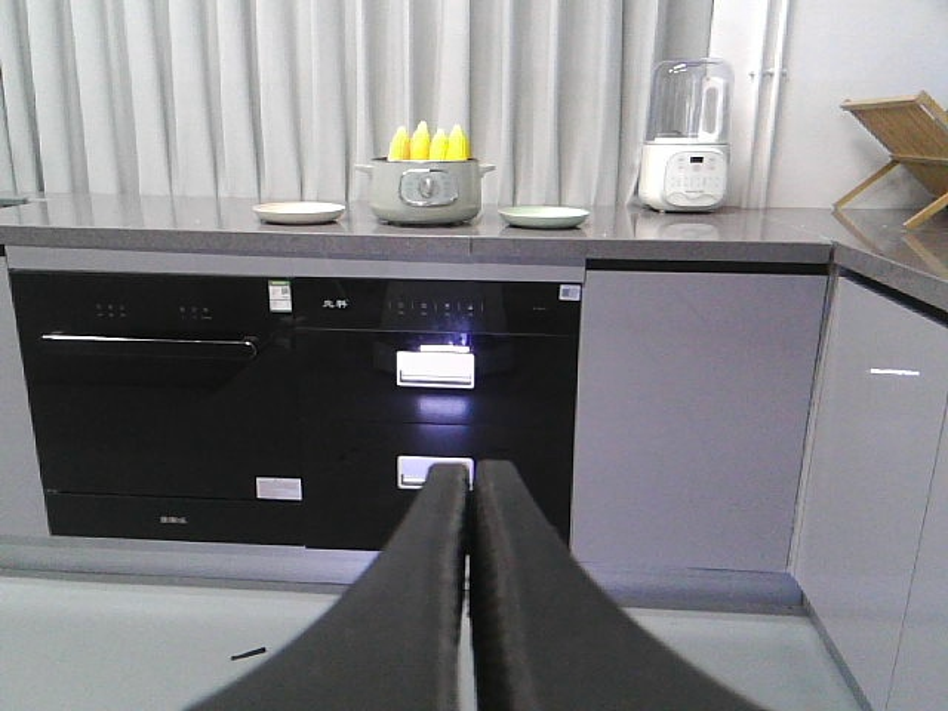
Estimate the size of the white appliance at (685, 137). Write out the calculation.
Actual size ≈ 36.2 cm
Edges: (682, 210), (689, 59)
Apparent size = √((689 − 682)² + (210 − 59)²) = 151 px
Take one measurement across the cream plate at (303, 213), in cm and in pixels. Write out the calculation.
Actual size ≈ 17.5 cm
Edges: (256, 213), (341, 213)
Apparent size = 341 − 256 = 85 px
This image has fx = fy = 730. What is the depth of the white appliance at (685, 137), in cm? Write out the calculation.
Distance from the camera = focal length × actual size / apparent size = 730 × 36.2 / 151 = 175.0 cm
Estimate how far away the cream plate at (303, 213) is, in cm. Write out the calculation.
Distance from the camera = focal length × actual size / apparent size = 730 × 17.5 / 85 = 150.3 cm
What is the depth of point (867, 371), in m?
1.253
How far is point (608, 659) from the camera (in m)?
0.066
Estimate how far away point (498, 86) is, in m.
1.942
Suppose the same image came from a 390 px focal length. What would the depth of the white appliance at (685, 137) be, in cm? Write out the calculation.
Distance from the camera = focal length × actual size / apparent size = 390 × 36.2 / 151 = 93.5 cm
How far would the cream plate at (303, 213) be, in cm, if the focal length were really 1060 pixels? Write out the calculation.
Distance from the camera = focal length × actual size / apparent size = 1060 × 17.5 / 85 = 218.2 cm
